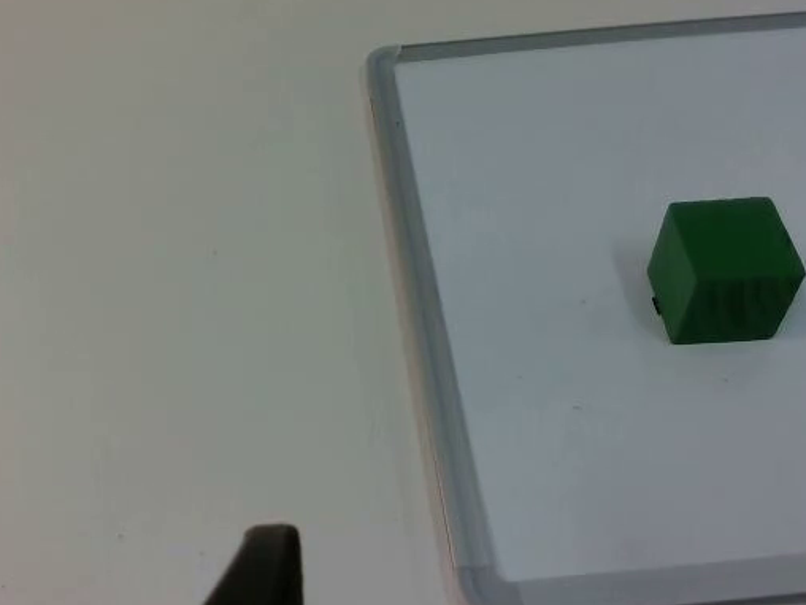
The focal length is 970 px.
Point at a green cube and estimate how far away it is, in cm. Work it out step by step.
Position in the image: (725, 272)
Endpoints: (722, 201), (730, 340)
Span in pixels = √((730 − 722)² + (340 − 201)²) = 139 px
Physical span ≈ 6.6 cm
Depth = focal length × physical span ÷ span in pixels = 970 × 6.6 ÷ 139 = 46.1 cm
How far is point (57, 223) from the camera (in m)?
0.556
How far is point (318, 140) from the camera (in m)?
0.595
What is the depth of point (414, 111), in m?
0.607
